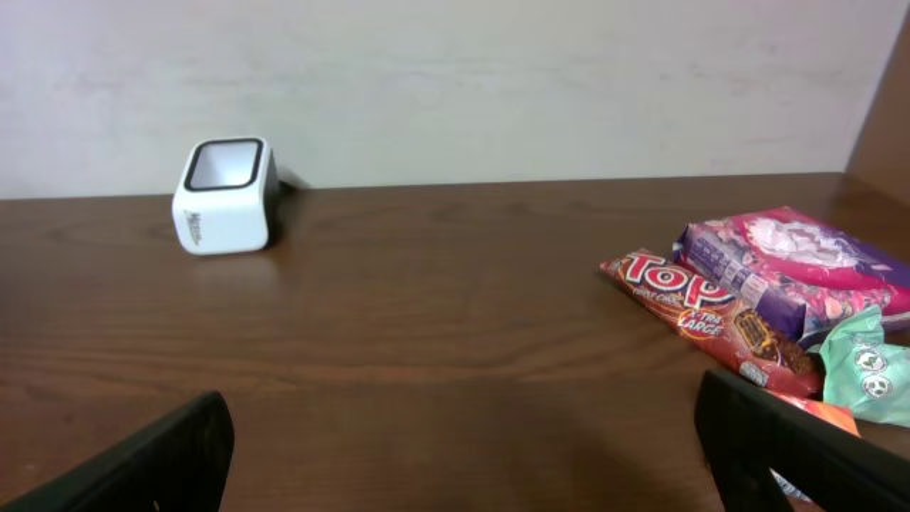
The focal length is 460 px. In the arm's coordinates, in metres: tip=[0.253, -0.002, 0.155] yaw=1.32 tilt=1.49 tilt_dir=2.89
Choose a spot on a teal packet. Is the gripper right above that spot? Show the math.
Teal packet: pixel (868, 363)
Where the gripper would land: below the picture
Error right in the picture ~ 0.241 m
Error up in the picture ~ 0.139 m
Picture right, in the arm's axes = (cos(yaw), sin(yaw)) = (cos(1.32), sin(1.32)) = (0.248, 0.969)
Picture up, in the arm's axes = (-sin(yaw), cos(yaw)) = (-0.969, 0.248)
Move = error right * picture right + error up * picture up = 0.241 * (0.248, 0.969) + 0.139 * (-0.969, 0.248) = (-0.075, 0.268) m
Target = tip + move = (0.253, -0.002) + (-0.075, 0.268) = (0.178, 0.266) m
Distance to move = sqrt((-0.075)**2 + 0.268**2) = 0.278 m
Lined up (within 0.02 m)? 0.278 >= 0.02, so no
